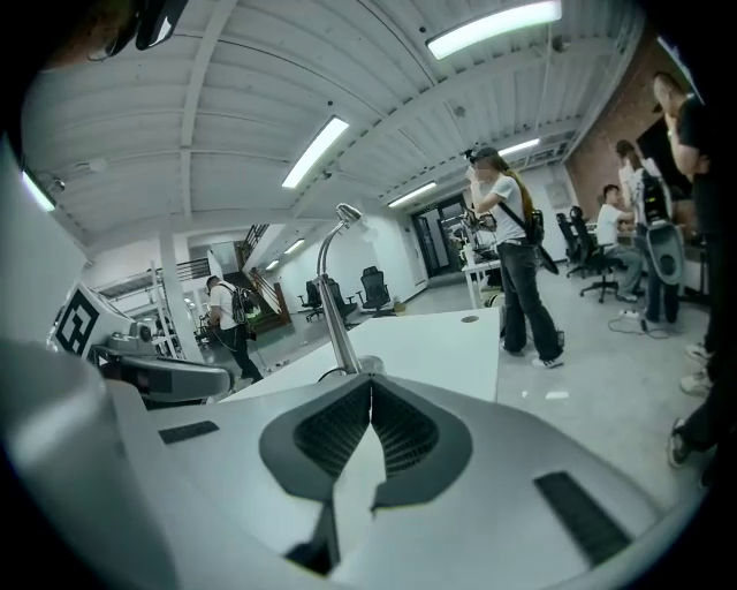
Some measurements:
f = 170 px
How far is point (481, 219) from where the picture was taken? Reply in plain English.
Estimated at 1130 millimetres.
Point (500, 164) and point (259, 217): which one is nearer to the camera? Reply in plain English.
Point (500, 164), I think.
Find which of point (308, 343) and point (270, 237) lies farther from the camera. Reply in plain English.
point (270, 237)
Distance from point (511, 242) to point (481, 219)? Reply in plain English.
They're about 280 millimetres apart.
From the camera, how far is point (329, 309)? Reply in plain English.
I'd estimate 345 millimetres.
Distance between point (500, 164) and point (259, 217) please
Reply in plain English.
3694 millimetres or so.
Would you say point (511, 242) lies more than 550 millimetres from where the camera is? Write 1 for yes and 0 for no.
1
